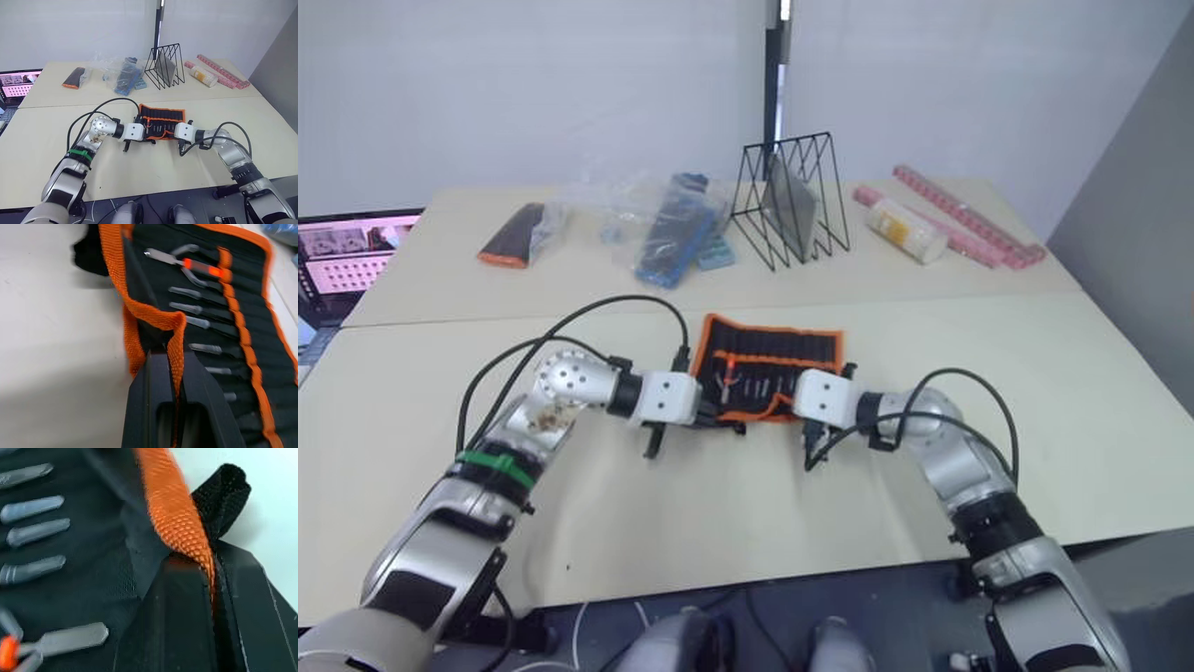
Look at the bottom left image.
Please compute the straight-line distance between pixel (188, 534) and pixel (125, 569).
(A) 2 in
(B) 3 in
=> (A)
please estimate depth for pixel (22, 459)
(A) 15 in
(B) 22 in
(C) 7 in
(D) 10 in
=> (C)
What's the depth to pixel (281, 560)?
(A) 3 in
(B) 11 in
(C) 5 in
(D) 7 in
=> (C)
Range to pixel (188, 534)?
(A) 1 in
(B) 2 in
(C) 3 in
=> (C)
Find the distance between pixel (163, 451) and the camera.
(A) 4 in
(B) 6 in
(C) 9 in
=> (A)
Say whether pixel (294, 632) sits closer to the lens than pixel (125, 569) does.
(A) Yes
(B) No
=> (A)
